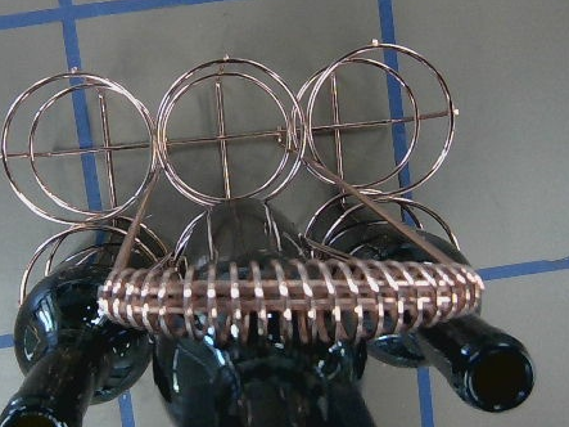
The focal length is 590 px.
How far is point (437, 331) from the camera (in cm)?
24.0
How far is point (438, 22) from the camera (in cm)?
44.8
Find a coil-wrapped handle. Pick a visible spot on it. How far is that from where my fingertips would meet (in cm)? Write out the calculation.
Where the fingertips would meet: pixel (271, 421), depth ≈ 16.0 cm
Coil-wrapped handle: pixel (294, 286), depth ≈ 13.9 cm
Ahead = object depth - fingertip depth = 13.9 - 16.0 = -2.1 cm
Right of the fingertips ≈ 0.4 cm
Down from the fingertips ≈ -3.9 cm
Total distance = √(ahead² + right² + down²) = √((-2.1)² + 0.4² + (-3.9)²) = 4.4 cm
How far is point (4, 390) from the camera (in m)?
0.46
